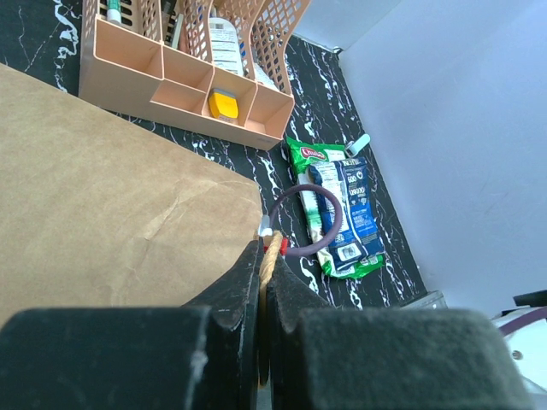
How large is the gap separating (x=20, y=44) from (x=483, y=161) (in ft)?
2.842

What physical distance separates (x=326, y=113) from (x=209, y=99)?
1.234 feet

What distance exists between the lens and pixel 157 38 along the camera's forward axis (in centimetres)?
46.1

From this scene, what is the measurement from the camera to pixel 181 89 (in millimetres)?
485

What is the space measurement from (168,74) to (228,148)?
15.0 cm

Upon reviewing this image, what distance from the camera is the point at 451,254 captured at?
0.803 meters

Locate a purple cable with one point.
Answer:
(312, 226)

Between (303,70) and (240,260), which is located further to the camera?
(303,70)

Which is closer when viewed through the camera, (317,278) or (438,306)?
(317,278)

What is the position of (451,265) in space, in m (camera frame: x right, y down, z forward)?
(0.446, 0.141, 0.805)

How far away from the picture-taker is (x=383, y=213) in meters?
0.812

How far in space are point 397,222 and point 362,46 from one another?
1.730ft

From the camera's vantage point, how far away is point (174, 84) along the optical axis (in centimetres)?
47.5

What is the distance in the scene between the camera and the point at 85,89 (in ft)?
1.385

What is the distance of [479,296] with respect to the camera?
2.505ft

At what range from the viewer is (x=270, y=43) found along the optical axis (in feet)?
2.163

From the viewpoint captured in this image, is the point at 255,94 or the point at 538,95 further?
the point at 538,95

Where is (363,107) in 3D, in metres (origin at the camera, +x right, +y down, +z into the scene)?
(0.275, -0.287, 0.956)
